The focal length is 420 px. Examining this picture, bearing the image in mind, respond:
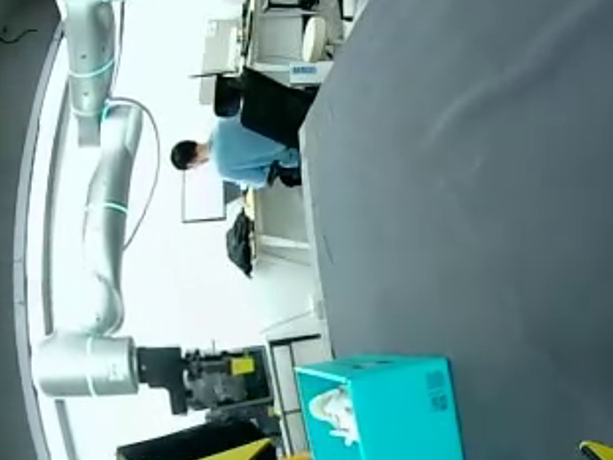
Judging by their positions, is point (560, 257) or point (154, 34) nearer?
point (560, 257)

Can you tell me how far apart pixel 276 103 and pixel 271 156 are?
34.0cm

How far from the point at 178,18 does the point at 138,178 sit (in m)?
1.735

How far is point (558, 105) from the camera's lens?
0.303 metres

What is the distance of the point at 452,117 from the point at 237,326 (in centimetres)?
287.7

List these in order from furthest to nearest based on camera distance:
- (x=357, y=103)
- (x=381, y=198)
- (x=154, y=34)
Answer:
(x=154, y=34) > (x=357, y=103) > (x=381, y=198)

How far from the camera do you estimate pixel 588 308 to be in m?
0.275

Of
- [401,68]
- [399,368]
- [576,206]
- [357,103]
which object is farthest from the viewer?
[357,103]

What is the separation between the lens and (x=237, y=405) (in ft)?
8.591

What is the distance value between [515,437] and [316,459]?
1.665ft

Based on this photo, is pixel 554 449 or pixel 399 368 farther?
pixel 399 368

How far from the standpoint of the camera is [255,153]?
246.1 cm

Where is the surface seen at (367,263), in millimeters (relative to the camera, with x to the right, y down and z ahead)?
(112, 61, 756)

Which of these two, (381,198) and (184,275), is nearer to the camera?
(381,198)

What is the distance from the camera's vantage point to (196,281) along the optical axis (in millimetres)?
3153

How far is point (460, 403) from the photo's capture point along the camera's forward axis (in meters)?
0.467

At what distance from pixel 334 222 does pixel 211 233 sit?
246.3 centimetres

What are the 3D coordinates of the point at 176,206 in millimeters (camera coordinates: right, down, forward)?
(-1065, -212, 3273)

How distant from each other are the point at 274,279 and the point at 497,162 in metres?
2.951

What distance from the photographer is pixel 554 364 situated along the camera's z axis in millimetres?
311

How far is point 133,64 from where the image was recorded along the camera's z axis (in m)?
3.513

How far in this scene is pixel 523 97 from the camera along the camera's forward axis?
0.347 meters

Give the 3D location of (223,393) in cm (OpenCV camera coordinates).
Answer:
(-60.8, 106.2, 264.3)
